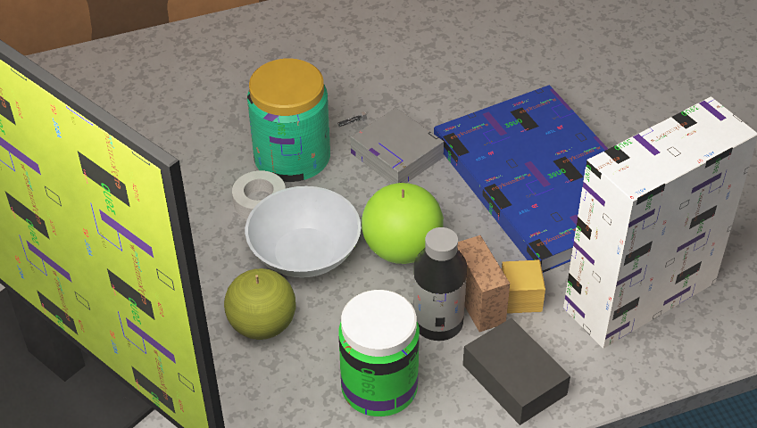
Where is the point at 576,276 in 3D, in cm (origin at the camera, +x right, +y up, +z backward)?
(18.9, -6.0, -121.8)

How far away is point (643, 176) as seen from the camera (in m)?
1.100

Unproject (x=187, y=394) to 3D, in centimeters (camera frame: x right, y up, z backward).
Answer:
(-14.4, -13.6, -95.8)

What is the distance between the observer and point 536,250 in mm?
1290

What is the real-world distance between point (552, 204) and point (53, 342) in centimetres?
52.5

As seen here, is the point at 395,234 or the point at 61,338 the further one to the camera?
the point at 395,234

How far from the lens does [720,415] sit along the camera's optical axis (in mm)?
2094

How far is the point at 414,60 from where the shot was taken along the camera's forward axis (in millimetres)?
1528

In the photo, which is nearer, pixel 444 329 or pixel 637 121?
pixel 444 329

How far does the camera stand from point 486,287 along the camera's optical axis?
3.950 feet

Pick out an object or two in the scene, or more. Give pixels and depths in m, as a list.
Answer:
- block (516, 371): 1.179 m
- jar (378, 352): 1.108 m

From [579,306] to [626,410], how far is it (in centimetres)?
11.3

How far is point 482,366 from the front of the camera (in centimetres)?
118.5

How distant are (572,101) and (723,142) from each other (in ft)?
1.195

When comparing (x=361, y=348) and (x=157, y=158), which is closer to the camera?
(x=157, y=158)

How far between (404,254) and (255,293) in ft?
0.527

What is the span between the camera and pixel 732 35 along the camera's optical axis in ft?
5.106

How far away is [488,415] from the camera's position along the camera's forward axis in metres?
1.182
